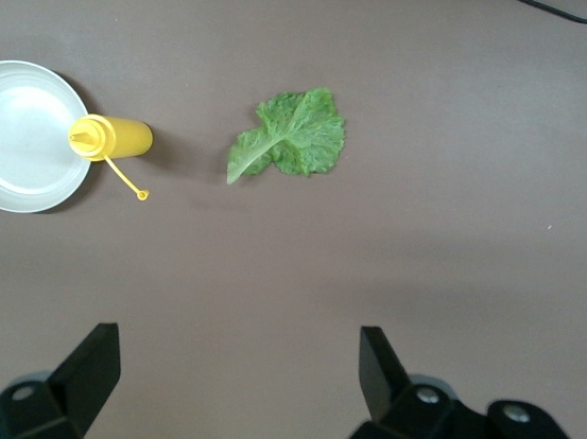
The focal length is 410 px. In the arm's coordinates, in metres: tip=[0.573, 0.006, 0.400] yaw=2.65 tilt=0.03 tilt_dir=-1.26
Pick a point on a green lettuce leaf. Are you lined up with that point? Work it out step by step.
Green lettuce leaf: at (301, 134)
Where the gripper would land: (265, 201)
Gap right in the image ≈ 0.049 m
Gap up in the image ≈ 0.090 m
Image right, in the arm's axes = (cos(yaw), sin(yaw)) = (cos(2.65), sin(2.65)) = (-0.882, 0.472)
Image up, in the arm's axes = (-sin(yaw), cos(yaw)) = (-0.472, -0.882)
Move = gap right * image right + gap up * image up = 0.049 * (-0.882, 0.472) + 0.090 * (-0.472, -0.882) = (-0.086, -0.056) m
Target = tip + move = (0.573, 0.006) + (-0.086, -0.056) = (0.487, -0.050) m
Distance to move = sqrt((-0.086)^2 + (-0.056)^2) = 0.103 m
Lined up (within 0.02 m)? 0.103 >= 0.02, so no
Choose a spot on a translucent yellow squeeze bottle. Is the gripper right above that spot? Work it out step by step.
Translucent yellow squeeze bottle: at (99, 137)
Where the gripper would land: (265, 201)
Gap right in the image ≈ -0.159 m
Gap up in the image ≈ 0.086 m
Image right, in the arm's axes = (cos(yaw), sin(yaw)) = (cos(2.65), sin(2.65)) = (-0.882, 0.472)
Image up, in the arm's axes = (-sin(yaw), cos(yaw)) = (-0.472, -0.882)
Move = gap right * image right + gap up * image up = -0.159 * (-0.882, 0.472) + 0.086 * (-0.472, -0.882) = (0.100, -0.151) m
Target = tip + move = (0.573, 0.006) + (0.100, -0.151) = (0.673, -0.145) m
Distance to move = sqrt(0.100^2 + (-0.151)^2) = 0.181 m
Lined up (within 0.02 m)? 0.181 >= 0.02, so no
